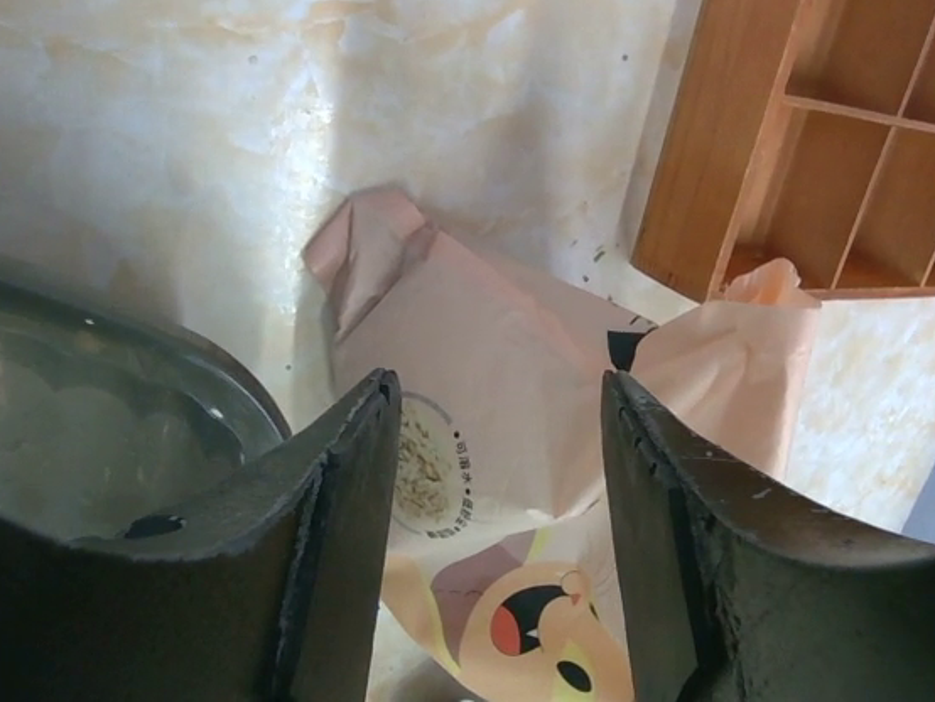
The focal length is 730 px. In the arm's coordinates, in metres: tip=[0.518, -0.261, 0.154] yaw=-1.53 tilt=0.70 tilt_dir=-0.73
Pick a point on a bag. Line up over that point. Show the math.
Bag: at (500, 343)
Going straight down, the gripper lands at: (308, 227)
Offset right in the image ≈ 0.032 m
Offset up in the image ≈ -0.019 m
Image right, in the arm's axes = (cos(yaw), sin(yaw)) = (cos(-1.53), sin(-1.53)) = (0.041, -0.999)
Image up, in the arm's axes = (-sin(yaw), cos(yaw)) = (0.999, 0.041)
Move = offset right * image right + offset up * image up = 0.032 * (0.041, -0.999) + (-0.019) * (0.999, 0.041) = (-0.018, -0.033) m
Target = tip + move = (0.518, -0.261) + (-0.018, -0.033) = (0.500, -0.294) m
Length of the move = sqrt((-0.018)^2 + (-0.033)^2) = 0.038 m
Lined up before moving (within 0.02 m)? 0.038 >= 0.02, so no
